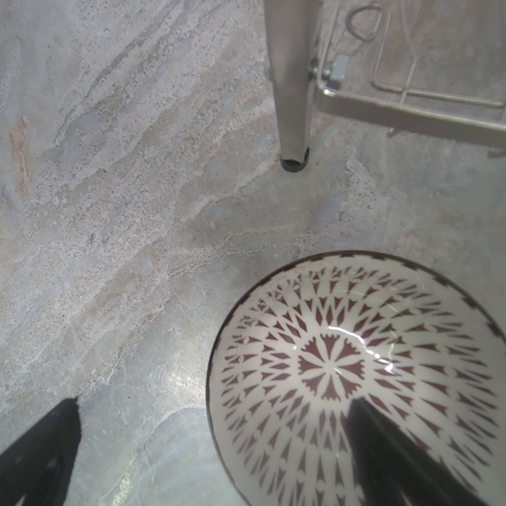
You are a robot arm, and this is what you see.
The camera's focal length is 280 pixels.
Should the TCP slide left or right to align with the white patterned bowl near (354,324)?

right

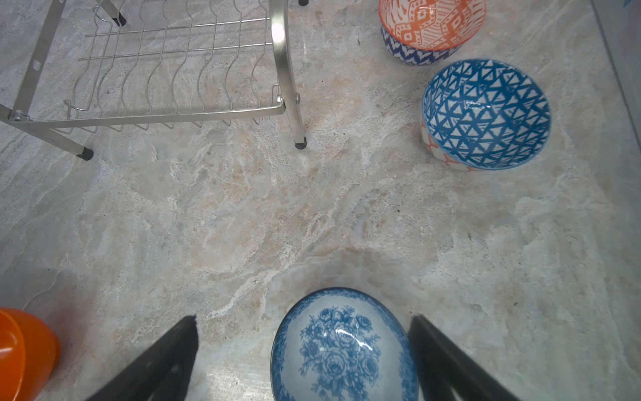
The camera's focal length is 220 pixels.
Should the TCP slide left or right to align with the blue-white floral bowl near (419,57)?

right

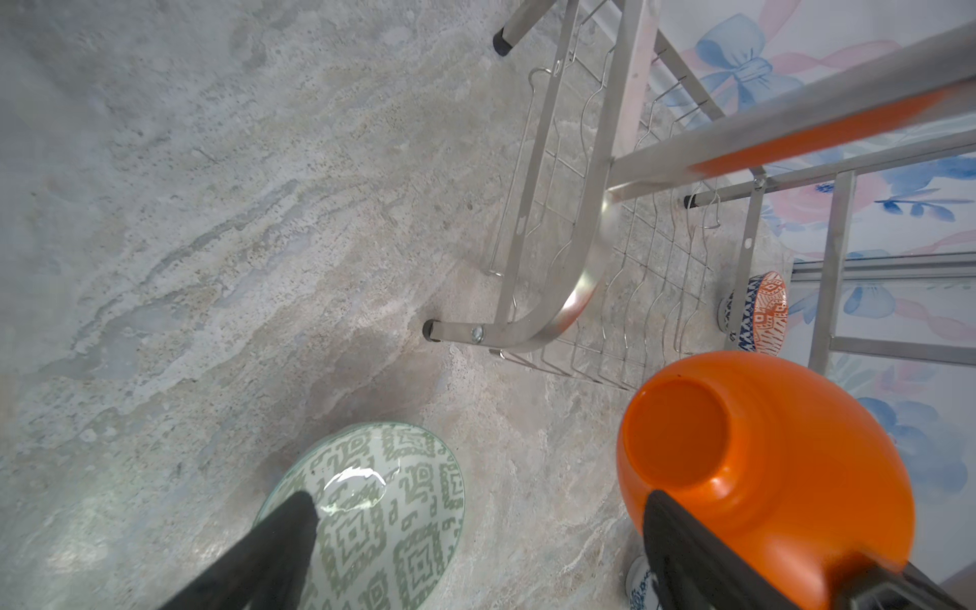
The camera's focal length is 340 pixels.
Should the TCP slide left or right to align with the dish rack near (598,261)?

right

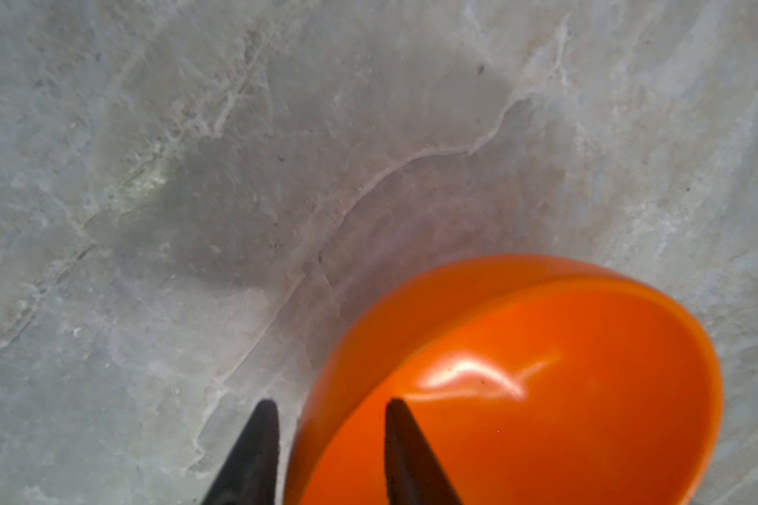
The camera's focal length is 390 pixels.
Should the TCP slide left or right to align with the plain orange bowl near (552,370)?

right

